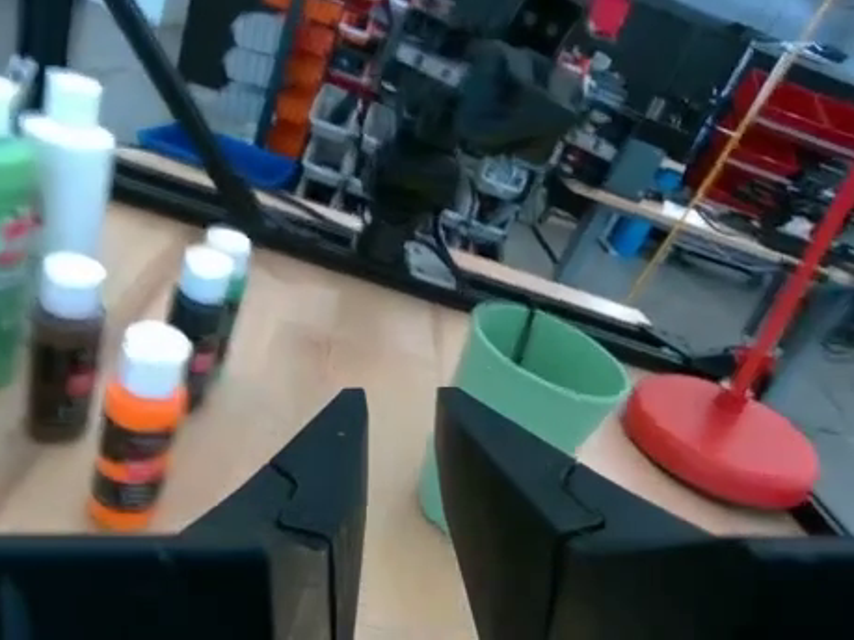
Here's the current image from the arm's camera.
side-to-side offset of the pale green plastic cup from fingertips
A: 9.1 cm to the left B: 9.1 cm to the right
B
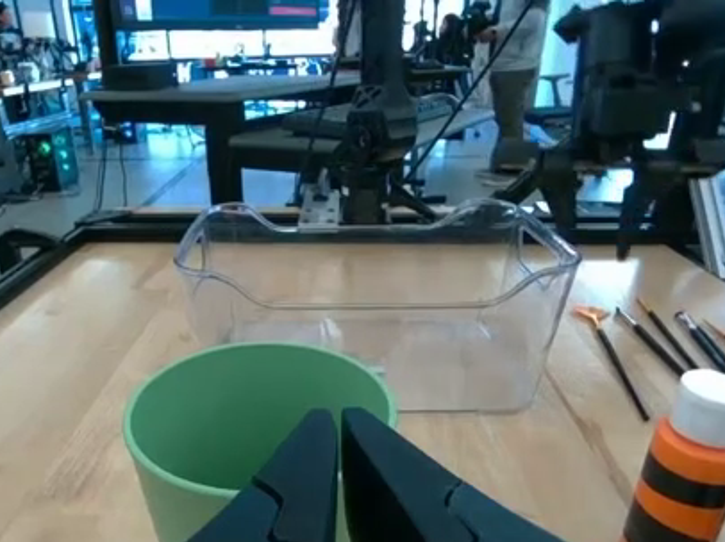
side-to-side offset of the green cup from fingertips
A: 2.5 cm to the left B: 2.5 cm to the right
A
